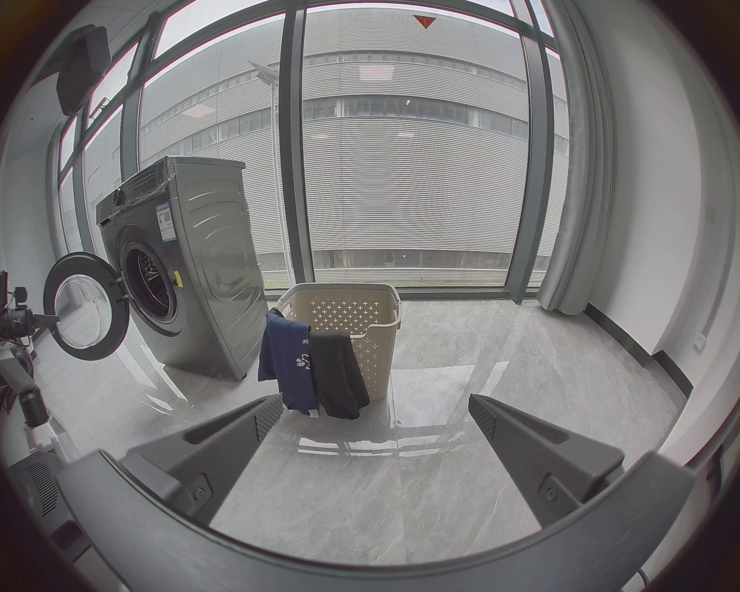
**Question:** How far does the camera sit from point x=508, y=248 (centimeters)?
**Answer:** The z-distance from the camera to point x=508, y=248 is 125.6 cm.

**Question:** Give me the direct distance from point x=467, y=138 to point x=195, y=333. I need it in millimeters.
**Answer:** The real-world distance between point x=467, y=138 and point x=195, y=333 is approximately 1645 mm.

